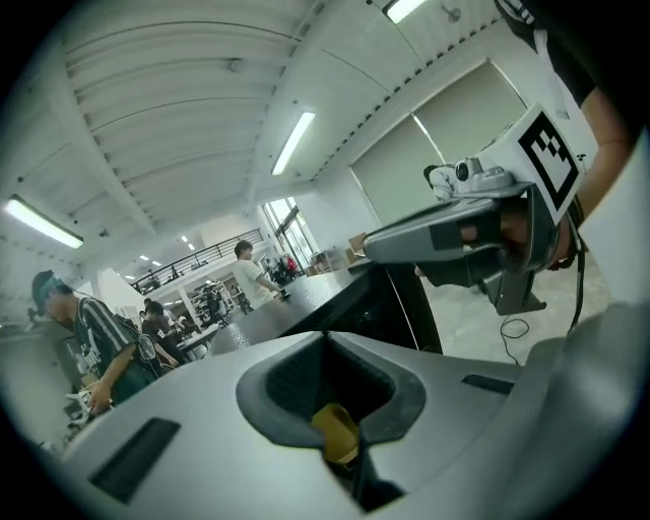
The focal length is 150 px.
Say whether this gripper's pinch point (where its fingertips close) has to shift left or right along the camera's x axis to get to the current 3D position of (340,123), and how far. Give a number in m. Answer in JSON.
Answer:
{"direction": "right", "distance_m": 0.281}

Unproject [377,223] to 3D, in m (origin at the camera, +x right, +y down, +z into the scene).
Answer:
(1.328, -0.860, 3.778)

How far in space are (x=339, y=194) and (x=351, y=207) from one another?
50.4cm

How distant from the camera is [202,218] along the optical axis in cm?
268.7

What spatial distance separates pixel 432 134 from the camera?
6.975 feet

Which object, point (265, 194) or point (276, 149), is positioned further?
point (265, 194)

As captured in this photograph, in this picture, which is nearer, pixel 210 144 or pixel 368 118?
pixel 210 144

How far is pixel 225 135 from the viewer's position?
152.1 centimetres

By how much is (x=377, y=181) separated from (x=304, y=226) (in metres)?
3.057

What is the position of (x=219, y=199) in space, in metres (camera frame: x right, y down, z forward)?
(-2.289, -1.254, 2.823)

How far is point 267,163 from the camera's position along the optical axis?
259.8 cm

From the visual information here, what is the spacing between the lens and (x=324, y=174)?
3.980 metres

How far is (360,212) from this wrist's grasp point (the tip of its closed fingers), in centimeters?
414.0

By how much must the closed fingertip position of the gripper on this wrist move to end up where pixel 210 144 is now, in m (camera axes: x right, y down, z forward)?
(-1.567, -1.586, 1.396)

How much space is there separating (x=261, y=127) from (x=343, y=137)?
194.2 centimetres

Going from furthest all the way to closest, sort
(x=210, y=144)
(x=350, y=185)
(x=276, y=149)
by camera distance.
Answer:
(x=350, y=185) → (x=276, y=149) → (x=210, y=144)

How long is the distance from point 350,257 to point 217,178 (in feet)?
12.946

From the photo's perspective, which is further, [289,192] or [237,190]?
[289,192]

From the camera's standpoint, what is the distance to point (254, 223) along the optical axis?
6109mm

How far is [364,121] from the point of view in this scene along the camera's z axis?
2527 mm

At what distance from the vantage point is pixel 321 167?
3.804 meters

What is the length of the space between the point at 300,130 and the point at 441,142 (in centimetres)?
264.8

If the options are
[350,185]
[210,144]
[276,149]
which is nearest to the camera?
[210,144]

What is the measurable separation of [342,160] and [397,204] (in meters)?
1.731

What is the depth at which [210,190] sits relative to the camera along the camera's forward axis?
2389 mm

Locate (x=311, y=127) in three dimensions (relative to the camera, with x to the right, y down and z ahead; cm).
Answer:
(-25.0, -227.9, 220.5)
